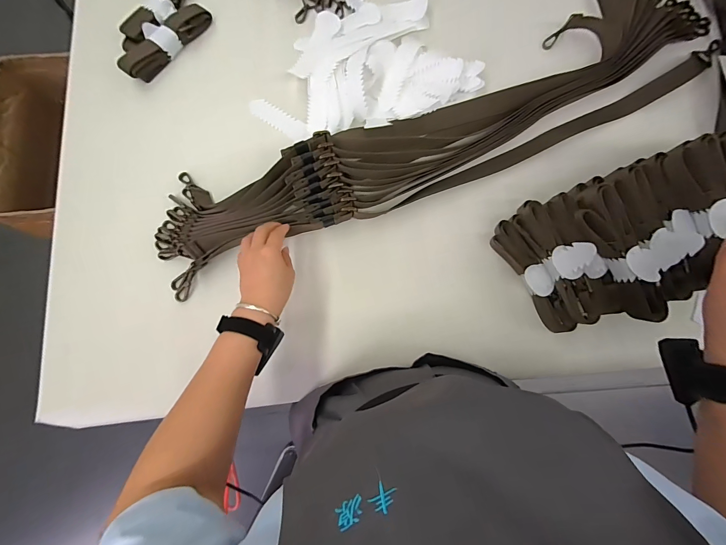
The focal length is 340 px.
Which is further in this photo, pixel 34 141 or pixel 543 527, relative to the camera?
pixel 34 141

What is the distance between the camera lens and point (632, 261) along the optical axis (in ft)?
1.460

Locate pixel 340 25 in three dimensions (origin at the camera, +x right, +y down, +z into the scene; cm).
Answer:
(-4.4, -48.9, 66.7)

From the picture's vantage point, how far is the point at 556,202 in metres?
0.510

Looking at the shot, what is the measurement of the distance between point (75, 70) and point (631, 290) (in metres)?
1.002

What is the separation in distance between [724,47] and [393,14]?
627mm

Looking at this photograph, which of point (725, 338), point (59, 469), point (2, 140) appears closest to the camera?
point (725, 338)

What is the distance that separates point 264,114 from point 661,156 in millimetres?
634

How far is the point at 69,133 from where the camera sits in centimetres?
62.1

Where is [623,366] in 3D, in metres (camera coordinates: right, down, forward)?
(0.397, 0.143, 0.514)

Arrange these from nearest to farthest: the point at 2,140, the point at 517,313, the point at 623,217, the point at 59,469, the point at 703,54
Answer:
the point at 623,217, the point at 517,313, the point at 703,54, the point at 2,140, the point at 59,469

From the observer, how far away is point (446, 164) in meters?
0.616

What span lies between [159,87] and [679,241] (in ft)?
2.937

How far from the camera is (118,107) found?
637 millimetres

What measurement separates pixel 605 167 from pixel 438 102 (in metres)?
0.315

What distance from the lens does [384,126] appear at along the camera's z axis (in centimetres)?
61.7

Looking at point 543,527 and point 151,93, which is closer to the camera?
point 543,527

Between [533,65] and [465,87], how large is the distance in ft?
0.476

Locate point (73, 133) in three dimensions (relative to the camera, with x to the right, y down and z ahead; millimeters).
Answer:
(-533, -257, 621)

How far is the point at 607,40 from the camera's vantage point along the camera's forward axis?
2.106 feet

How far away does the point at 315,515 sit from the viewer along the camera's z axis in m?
0.211

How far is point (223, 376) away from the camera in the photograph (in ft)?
1.177
